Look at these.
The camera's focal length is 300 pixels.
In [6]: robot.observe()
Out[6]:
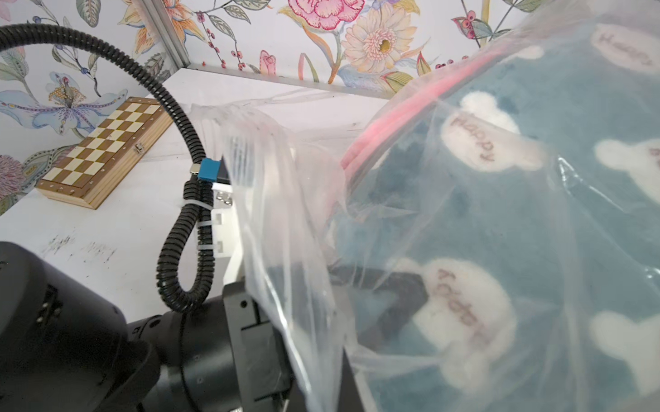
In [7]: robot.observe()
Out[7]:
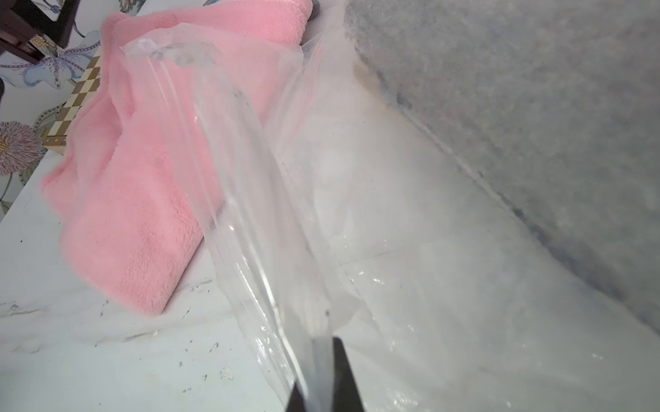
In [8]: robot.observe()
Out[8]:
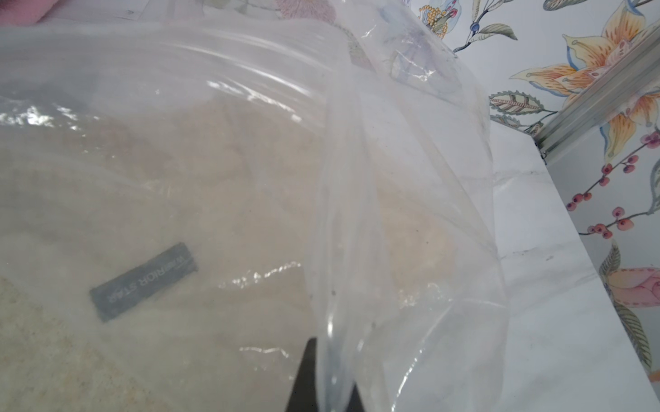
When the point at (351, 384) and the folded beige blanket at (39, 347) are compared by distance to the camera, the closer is the point at (351, 384).
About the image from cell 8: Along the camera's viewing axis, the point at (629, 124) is 445 millimeters out.
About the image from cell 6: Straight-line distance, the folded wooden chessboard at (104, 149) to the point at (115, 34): 296 millimeters.
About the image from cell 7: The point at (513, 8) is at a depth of 141 millimeters.
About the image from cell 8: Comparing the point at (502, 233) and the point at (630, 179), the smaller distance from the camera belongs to the point at (502, 233).
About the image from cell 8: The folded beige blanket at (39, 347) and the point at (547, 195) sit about 521 millimeters from each other.
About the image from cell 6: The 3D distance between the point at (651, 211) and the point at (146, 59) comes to 900 millimeters.
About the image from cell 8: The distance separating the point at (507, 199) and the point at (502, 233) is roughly 59 millimeters.
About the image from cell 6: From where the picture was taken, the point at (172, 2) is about 658 millimeters away.
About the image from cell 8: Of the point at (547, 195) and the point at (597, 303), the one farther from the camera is the point at (547, 195).
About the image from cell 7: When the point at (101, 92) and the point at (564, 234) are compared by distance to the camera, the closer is the point at (564, 234).
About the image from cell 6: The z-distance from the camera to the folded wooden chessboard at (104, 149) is 530 millimeters.
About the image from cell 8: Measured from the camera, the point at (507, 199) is 387 millimeters away.
